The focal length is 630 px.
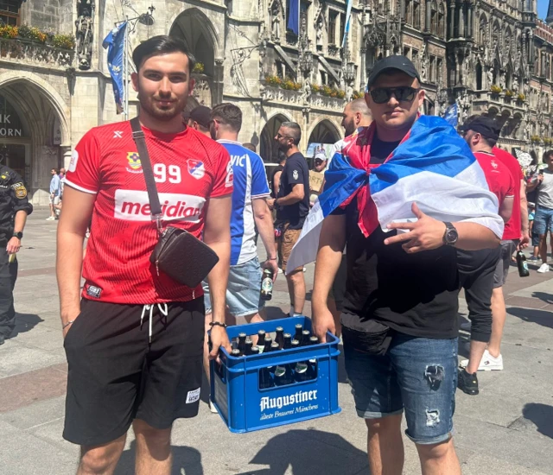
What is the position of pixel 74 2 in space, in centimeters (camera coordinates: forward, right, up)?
(2338, -744, 868)

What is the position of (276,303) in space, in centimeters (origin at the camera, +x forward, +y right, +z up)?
(794, -1, -83)

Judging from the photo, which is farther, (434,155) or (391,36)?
(391,36)

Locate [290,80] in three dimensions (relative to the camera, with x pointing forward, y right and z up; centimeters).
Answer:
(3100, 70, 767)

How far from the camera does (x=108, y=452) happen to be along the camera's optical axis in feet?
7.91

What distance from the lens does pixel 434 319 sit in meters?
2.53

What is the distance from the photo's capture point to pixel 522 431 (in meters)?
4.01

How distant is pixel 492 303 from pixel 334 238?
9.48ft

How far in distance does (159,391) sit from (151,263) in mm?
506

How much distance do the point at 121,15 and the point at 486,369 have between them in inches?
864

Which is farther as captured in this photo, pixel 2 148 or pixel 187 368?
pixel 2 148

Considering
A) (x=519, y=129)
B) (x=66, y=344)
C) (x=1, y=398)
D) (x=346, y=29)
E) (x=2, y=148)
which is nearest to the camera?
(x=66, y=344)

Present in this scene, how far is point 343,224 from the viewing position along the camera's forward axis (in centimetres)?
284

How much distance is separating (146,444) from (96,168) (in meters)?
1.10

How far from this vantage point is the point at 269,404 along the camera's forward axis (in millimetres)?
2531

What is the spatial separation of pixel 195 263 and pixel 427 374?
1013mm

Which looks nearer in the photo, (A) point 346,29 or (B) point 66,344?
(B) point 66,344

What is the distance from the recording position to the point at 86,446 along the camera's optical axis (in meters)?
2.37

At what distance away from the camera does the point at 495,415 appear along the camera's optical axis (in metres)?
4.26

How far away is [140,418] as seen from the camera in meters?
2.50

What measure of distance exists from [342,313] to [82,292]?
1096mm

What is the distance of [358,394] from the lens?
8.91 feet

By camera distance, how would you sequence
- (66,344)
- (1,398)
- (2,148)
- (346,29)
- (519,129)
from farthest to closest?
(519,129) > (346,29) > (2,148) > (1,398) > (66,344)
